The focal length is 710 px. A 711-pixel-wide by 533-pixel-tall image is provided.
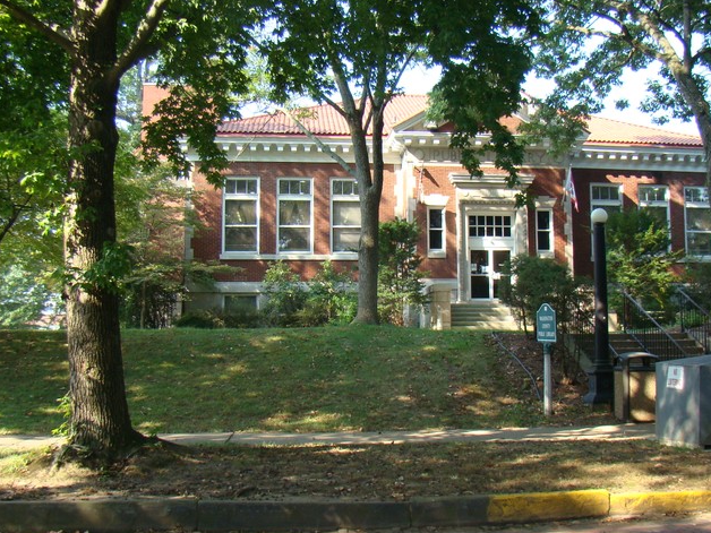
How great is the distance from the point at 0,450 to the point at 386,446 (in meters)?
4.92

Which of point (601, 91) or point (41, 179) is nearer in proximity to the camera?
point (41, 179)

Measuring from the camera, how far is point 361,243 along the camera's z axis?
18273 mm

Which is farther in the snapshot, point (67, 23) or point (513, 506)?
point (67, 23)

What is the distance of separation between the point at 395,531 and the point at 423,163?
62.9ft

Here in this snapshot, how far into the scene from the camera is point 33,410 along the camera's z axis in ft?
40.4

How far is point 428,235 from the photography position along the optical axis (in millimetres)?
24525

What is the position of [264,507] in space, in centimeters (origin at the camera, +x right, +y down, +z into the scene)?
(-83, 220, 645)

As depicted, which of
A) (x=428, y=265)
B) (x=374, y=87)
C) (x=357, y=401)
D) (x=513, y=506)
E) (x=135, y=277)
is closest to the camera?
(x=513, y=506)

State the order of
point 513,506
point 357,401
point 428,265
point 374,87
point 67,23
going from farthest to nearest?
point 428,265
point 374,87
point 357,401
point 67,23
point 513,506

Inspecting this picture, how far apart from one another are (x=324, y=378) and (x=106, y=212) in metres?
6.40

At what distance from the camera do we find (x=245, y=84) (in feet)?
37.0

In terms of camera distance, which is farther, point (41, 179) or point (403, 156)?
point (403, 156)

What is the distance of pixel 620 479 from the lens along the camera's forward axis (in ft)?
23.5

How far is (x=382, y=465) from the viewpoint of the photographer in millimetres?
7988

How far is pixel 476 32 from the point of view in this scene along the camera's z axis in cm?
827

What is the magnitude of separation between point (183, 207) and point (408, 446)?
16797mm

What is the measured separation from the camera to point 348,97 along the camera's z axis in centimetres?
1787

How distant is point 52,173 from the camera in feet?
23.6

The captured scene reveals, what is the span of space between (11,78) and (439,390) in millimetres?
8575

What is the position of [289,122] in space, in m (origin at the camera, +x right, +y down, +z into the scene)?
(-2.47, -5.40, 26.87)

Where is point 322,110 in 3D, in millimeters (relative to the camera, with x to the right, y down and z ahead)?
(-1353, -6418, 29334)

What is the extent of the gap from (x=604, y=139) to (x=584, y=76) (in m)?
7.48
